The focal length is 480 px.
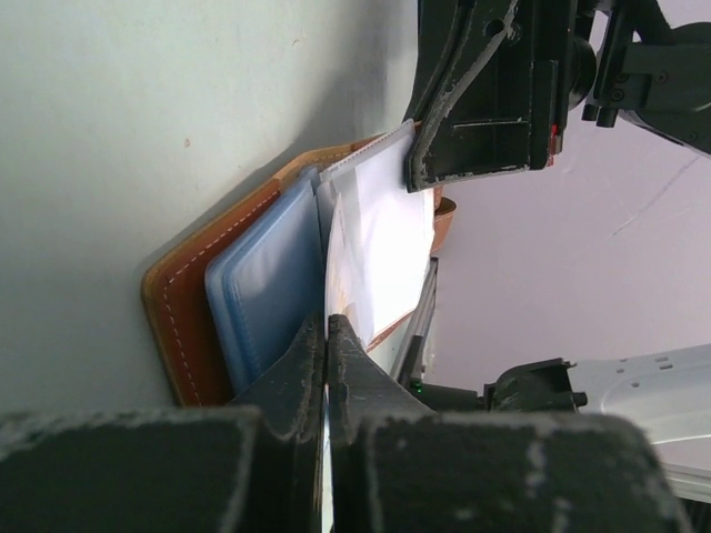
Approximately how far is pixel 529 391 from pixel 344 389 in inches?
13.59

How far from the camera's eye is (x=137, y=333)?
0.287ft

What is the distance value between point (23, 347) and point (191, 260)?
37 millimetres

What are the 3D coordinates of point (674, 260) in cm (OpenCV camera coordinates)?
(40.8, -0.8, 62.7)

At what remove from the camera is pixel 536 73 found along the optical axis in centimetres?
21.8

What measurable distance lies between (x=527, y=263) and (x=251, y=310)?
624 mm

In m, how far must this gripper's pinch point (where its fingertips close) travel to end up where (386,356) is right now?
0.218

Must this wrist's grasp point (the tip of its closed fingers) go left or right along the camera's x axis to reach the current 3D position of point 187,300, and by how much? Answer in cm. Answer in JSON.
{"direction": "left", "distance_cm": 2.5}

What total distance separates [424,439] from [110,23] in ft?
0.262

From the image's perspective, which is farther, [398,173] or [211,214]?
[398,173]

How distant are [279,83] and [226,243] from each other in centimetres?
5.7

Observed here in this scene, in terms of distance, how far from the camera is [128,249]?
8.3cm

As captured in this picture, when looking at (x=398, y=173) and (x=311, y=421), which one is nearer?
(x=311, y=421)

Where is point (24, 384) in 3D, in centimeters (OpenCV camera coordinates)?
(-4.7, 1.7, 6.5)

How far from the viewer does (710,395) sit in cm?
33.6

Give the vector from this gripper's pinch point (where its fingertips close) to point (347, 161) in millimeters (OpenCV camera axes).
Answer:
(6, -54, 11)

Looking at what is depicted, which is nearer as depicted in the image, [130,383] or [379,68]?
[130,383]

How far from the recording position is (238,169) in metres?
0.120

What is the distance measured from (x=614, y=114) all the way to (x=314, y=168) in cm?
22.4

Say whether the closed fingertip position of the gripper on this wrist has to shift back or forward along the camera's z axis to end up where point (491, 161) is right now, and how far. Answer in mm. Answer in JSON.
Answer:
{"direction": "forward", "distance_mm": 76}

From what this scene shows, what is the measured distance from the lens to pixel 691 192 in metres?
0.599

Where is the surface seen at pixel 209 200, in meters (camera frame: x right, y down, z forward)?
(-0.034, -0.015, 0.108)

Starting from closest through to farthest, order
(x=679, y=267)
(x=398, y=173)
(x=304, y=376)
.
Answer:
(x=304, y=376) → (x=398, y=173) → (x=679, y=267)

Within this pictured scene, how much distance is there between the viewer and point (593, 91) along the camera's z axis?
0.288m

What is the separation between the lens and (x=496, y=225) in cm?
67.1

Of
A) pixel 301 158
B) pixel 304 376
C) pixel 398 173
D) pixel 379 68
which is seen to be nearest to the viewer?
pixel 304 376

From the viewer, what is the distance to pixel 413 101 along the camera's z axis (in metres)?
0.208
